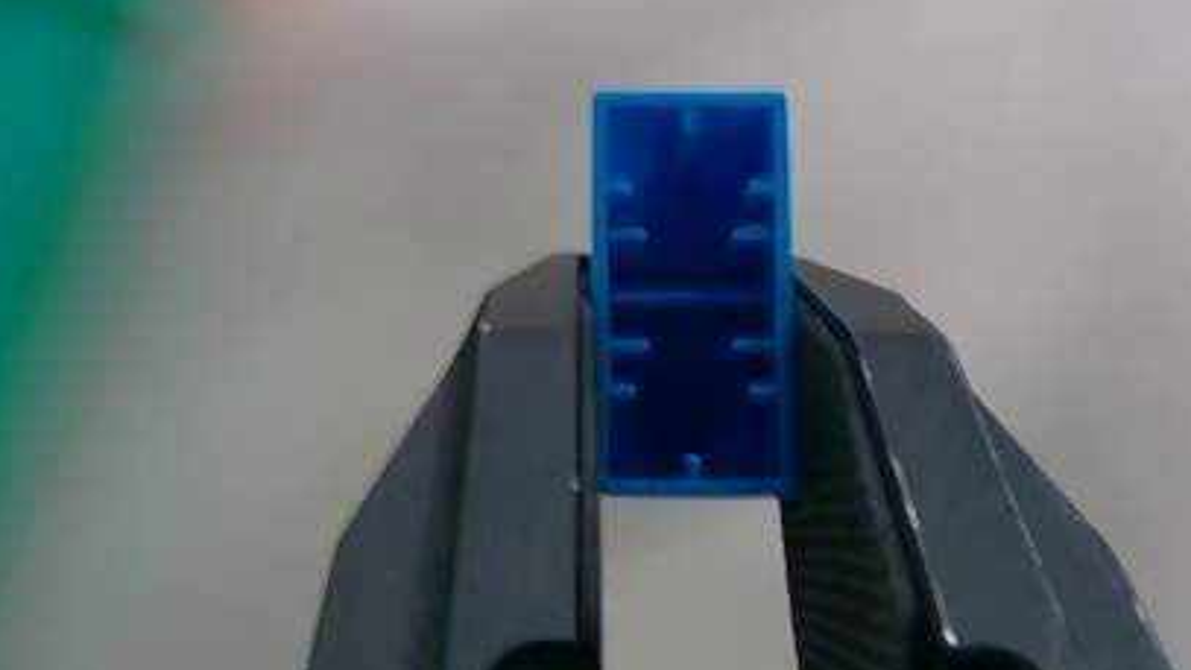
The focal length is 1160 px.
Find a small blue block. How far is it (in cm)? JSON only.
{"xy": [692, 197], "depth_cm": 9.0}
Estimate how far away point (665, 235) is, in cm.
9.0
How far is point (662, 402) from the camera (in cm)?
8.8
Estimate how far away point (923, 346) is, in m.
0.077
